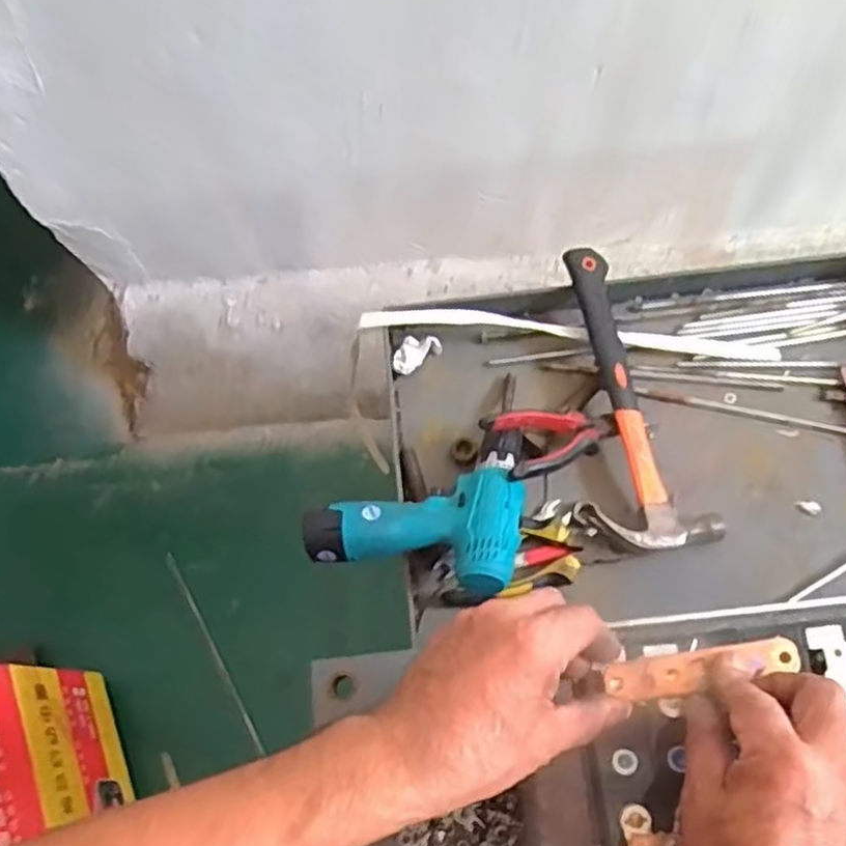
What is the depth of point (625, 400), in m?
0.745
